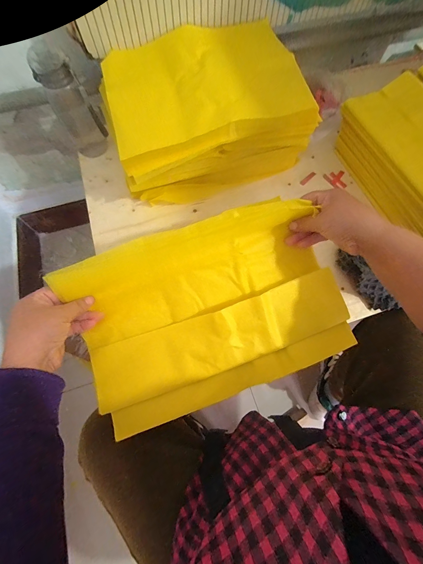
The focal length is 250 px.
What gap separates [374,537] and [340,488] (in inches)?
1.18

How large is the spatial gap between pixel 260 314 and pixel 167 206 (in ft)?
1.043

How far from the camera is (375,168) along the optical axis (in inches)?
19.21

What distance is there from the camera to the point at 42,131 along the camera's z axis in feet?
2.177

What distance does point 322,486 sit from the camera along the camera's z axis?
189 mm

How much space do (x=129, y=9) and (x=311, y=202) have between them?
50.1 cm

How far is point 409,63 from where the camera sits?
2.420ft

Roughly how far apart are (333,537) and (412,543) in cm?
5.0

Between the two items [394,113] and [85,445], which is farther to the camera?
[394,113]

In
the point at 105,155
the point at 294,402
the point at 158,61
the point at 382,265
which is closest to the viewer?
the point at 382,265

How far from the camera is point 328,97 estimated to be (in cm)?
62.1

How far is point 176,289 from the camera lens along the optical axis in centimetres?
35.0

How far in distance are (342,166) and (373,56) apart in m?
0.516

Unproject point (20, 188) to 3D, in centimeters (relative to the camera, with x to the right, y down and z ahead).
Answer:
(-61.4, -30.1, 79.6)

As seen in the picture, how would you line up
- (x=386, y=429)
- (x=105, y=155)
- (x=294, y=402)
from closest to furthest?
(x=386, y=429) < (x=105, y=155) < (x=294, y=402)

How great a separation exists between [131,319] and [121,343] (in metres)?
0.035

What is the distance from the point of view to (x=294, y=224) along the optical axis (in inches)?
14.18

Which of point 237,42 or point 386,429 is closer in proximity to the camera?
point 386,429

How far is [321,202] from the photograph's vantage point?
0.335 metres

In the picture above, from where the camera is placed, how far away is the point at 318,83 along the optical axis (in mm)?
623

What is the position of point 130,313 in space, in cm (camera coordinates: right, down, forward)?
(-11.3, 4.3, 34.4)

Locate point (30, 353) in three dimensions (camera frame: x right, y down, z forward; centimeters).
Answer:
(-18.5, 7.3, 25.4)

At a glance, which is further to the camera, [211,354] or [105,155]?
[105,155]
